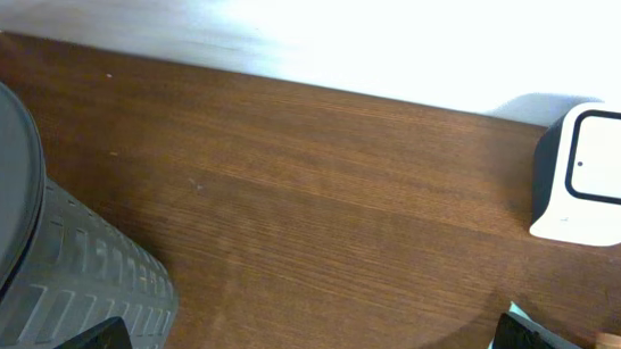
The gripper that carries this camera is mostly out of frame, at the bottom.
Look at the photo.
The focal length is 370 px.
Compared with the jaws, the grey basket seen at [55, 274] is off to the left.
The fingertips would come level with the grey basket after a forward move of 8 centimeters.
